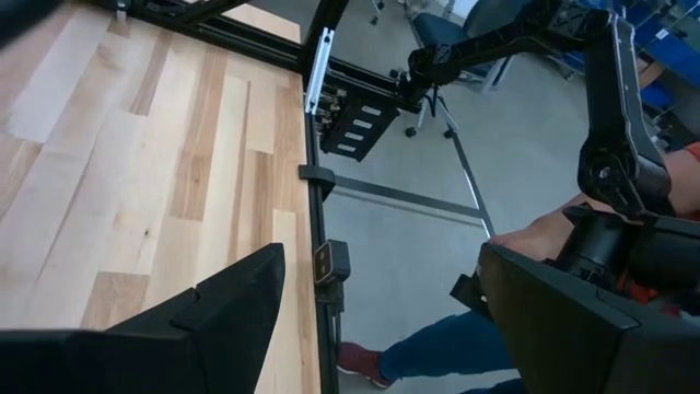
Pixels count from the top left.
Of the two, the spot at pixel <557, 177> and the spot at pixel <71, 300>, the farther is the spot at pixel <557, 177>.
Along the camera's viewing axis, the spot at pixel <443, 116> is 120.5 inches out.
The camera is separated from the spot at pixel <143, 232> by 15.9 inches.
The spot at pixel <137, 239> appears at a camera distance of 15.6 inches.
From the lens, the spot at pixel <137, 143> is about 18.4 inches away.
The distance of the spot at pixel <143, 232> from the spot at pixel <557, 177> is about 140.9 inches.
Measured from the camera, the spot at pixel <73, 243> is 14.3 inches away.
